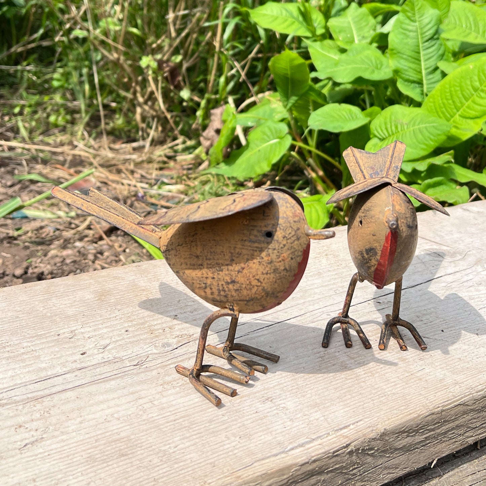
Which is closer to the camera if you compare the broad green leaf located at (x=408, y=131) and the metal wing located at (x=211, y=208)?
the metal wing

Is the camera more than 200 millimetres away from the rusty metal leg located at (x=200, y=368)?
yes

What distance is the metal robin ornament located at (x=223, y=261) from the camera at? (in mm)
384 millimetres

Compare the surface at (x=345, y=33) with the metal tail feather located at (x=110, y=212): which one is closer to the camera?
the metal tail feather located at (x=110, y=212)

